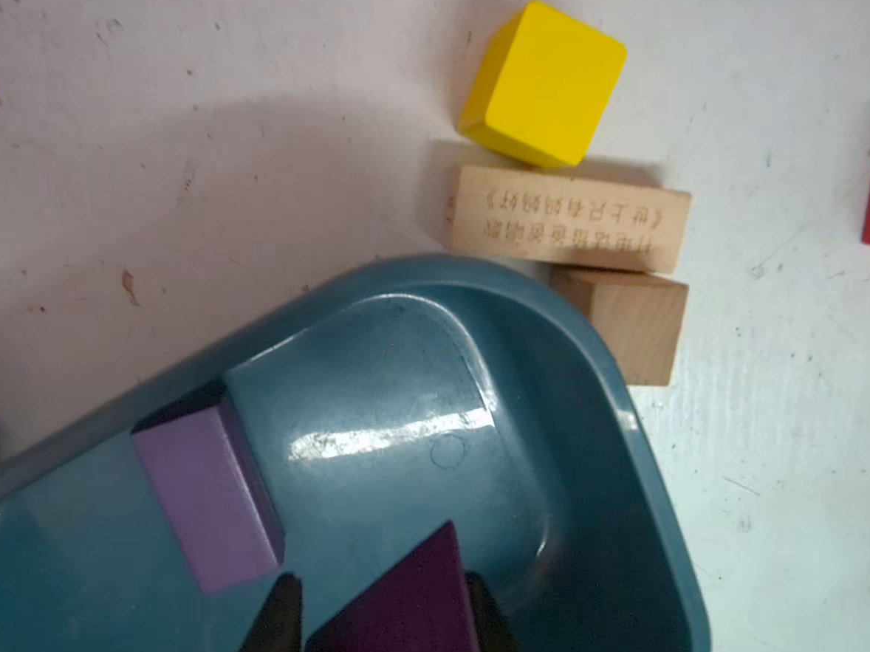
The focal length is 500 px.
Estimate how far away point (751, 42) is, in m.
0.157
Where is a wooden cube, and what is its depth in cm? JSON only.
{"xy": [633, 306], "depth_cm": 14.4}
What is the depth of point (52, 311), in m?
0.158
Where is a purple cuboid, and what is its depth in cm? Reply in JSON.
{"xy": [195, 453], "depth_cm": 15.7}
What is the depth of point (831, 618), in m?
0.222
